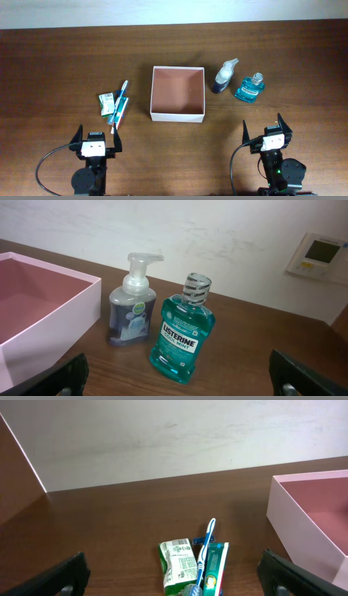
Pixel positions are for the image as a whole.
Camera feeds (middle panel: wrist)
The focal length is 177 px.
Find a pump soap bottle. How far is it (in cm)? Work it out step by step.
Location: (132, 311)
Endpoints: (109, 294), (153, 304)
Span in the image = sqrt((153 - 109)^2 + (304 - 294)^2) = 45 px
Actual span: about 7.8 cm
Depth = focal length * actual span / span in the image = 177 * 7.8 / 45 = 30.7 cm
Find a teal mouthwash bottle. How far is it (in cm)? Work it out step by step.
Location: (182, 335)
Endpoints: (161, 316), (207, 336)
Span in the image = sqrt((207 - 161)^2 + (336 - 316)^2) = 50 px
Actual span: about 6.9 cm
Depth = focal length * actual span / span in the image = 177 * 6.9 / 50 = 24.4 cm
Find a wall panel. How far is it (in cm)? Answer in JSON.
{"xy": [319, 254], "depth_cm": 52.9}
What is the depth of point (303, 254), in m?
0.534
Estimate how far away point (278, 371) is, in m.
0.085
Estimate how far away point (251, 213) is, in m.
0.510
